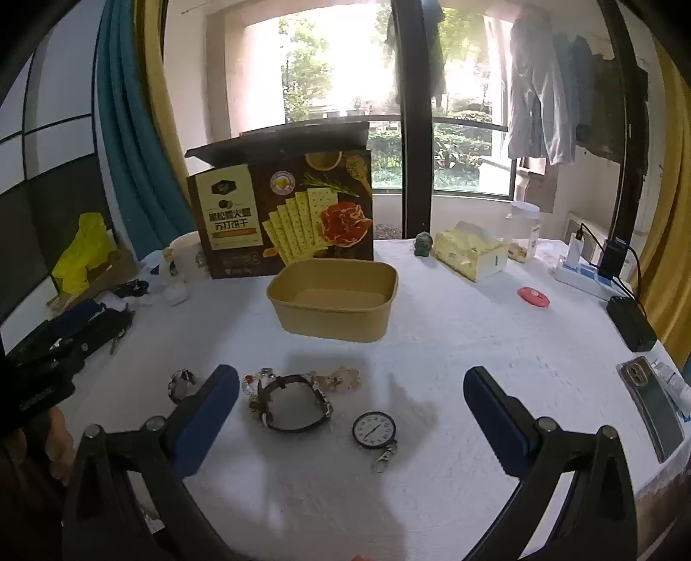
Which is farther from the spot the photo was taken from, the tissue pack at pixel column 469, row 254 or the spot at column 537, row 371? Reply in plain English.
Answer:
I'd go with the tissue pack at pixel column 469, row 254.
For the spot at column 257, row 91 and the clasp at pixel column 385, row 456, which is farther from the camera? Reply in plain English.
Answer:
The spot at column 257, row 91.
How much distance separates the camera from the black-strap watch at pixel column 294, row 404? Reply in plain English.
Answer:
It's 25.1 centimeters away.
Where along the depth axis is the tan paper container at pixel column 328, row 324, counting from the camera? Reply in plain English.
Answer:
31.3 centimeters.
